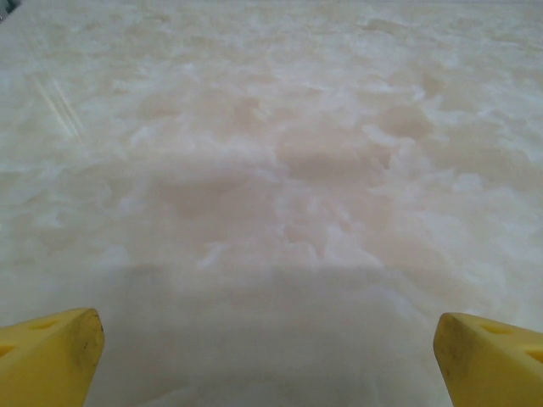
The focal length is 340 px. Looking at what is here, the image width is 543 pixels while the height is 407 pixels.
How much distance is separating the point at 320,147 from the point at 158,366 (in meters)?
0.150

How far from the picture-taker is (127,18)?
0.330 m

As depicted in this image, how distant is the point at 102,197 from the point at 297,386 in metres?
0.140

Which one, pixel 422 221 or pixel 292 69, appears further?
pixel 292 69

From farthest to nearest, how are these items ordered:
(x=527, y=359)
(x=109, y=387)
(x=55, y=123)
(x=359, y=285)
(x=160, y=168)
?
1. (x=55, y=123)
2. (x=160, y=168)
3. (x=359, y=285)
4. (x=109, y=387)
5. (x=527, y=359)

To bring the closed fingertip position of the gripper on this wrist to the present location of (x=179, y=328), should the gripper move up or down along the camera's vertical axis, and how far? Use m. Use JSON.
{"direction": "down", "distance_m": 0.018}

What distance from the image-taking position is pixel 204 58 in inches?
10.98

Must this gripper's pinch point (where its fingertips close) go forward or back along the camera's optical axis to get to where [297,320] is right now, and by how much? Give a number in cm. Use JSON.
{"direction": "forward", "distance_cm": 5.1}

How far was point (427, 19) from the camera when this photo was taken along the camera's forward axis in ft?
1.064

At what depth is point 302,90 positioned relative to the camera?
9.85 inches

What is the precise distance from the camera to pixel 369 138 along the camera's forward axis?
217 millimetres

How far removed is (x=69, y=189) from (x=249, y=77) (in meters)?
0.153

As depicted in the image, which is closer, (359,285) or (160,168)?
(359,285)

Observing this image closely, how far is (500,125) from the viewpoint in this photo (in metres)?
0.226

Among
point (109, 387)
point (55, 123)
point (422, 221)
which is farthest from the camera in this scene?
point (55, 123)

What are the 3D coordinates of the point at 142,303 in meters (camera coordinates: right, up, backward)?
(-0.055, -0.044, -0.150)

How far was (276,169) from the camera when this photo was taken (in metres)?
0.200

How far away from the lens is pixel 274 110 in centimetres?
23.4

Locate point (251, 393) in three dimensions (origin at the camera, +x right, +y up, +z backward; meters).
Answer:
(-0.006, -0.072, -0.128)

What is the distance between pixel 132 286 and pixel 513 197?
0.687 ft

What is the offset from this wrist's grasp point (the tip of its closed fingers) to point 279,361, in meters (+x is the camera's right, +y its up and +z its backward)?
(0.005, -0.029, -0.041)

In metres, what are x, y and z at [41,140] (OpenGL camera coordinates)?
(-0.145, 0.043, -0.214)

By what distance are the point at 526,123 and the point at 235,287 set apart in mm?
228

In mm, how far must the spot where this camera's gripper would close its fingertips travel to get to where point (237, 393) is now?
52

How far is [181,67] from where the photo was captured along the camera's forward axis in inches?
10.63

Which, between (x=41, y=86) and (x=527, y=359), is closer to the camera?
(x=527, y=359)
